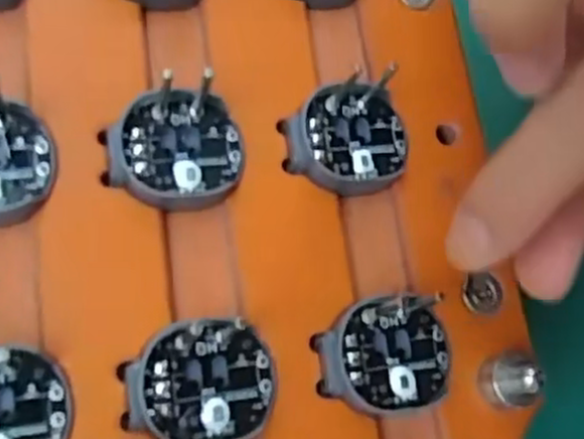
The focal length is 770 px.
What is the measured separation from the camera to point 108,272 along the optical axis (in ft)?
0.53

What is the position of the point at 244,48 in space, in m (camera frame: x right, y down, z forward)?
(-0.011, -0.041, 0.183)

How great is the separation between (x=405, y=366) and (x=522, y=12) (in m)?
0.08

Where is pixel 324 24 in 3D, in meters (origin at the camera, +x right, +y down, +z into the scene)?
(0.009, -0.051, 0.195)

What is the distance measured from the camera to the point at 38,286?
159 mm

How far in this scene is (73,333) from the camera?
15.8 centimetres

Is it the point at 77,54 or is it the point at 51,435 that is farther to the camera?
the point at 77,54

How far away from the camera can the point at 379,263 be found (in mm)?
178

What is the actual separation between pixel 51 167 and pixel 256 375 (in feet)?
0.20

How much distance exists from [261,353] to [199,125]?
0.05 meters

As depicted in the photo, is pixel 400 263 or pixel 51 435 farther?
pixel 400 263

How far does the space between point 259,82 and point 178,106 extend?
0.070ft

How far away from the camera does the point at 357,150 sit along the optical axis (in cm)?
17.9

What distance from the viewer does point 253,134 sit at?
0.18 meters

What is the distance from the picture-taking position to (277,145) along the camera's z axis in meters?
0.18

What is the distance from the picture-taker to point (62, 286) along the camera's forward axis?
160 millimetres

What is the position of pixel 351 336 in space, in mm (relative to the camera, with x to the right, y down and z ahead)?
(13, 25, 168)

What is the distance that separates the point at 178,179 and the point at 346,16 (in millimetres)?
64

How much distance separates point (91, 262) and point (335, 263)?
0.174ft

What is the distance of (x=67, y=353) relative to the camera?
15.6 centimetres
